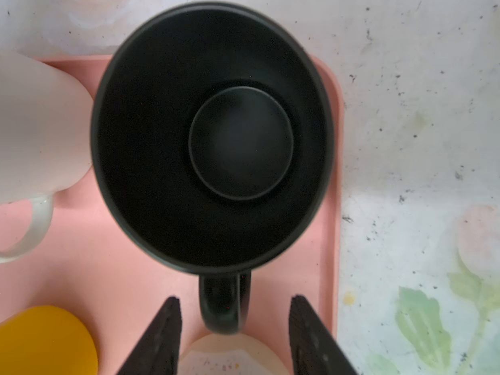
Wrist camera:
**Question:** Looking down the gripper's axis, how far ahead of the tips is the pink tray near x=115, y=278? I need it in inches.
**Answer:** 3.1

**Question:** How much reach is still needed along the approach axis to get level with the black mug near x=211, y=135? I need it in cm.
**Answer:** 10.4

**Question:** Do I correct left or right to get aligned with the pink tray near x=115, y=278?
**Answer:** left

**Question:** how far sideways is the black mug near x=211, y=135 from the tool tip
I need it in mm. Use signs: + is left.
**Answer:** 13

